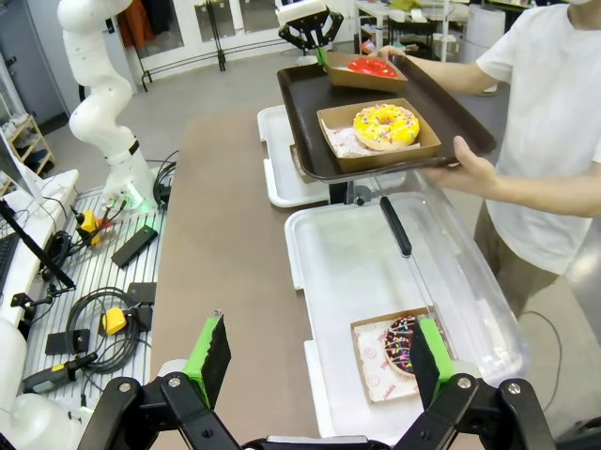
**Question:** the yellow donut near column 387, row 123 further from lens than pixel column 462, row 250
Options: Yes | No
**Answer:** No

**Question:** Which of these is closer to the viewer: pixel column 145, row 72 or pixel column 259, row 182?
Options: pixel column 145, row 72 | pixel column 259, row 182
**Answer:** pixel column 259, row 182

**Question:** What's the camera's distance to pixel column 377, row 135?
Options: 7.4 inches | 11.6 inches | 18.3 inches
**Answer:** 18.3 inches

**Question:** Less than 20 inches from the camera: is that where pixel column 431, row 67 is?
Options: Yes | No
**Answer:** No

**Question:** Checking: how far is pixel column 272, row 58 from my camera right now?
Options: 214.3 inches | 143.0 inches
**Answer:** 143.0 inches

